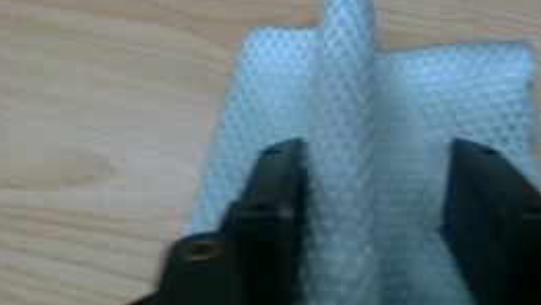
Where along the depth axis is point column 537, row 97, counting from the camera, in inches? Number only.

4.7

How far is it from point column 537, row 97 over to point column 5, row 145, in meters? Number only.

0.150

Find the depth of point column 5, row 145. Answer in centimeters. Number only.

13.5

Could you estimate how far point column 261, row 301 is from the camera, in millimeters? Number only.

72

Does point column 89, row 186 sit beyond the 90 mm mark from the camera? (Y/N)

Y.

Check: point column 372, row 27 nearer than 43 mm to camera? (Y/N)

N.

